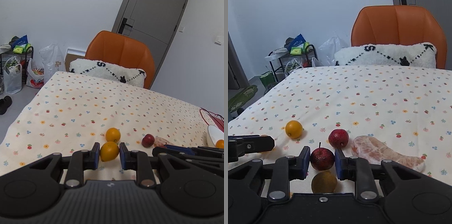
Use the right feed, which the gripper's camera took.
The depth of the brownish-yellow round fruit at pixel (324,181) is 0.14 meters.
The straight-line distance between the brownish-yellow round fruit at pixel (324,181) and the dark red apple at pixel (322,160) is 0.03 meters.
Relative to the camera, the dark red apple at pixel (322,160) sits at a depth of 0.12 meters.
